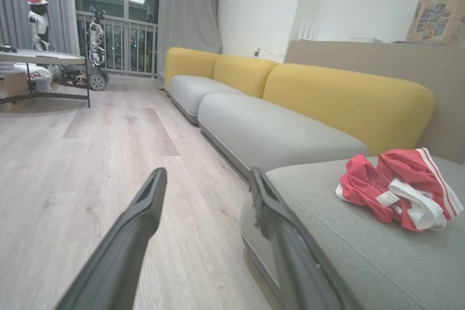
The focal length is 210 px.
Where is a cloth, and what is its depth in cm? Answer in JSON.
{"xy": [402, 188], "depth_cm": 41.8}
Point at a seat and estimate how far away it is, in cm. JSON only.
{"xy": [190, 87], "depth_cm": 204.7}
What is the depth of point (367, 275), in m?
0.366
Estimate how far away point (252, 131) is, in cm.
112.3
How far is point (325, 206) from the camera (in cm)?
49.3
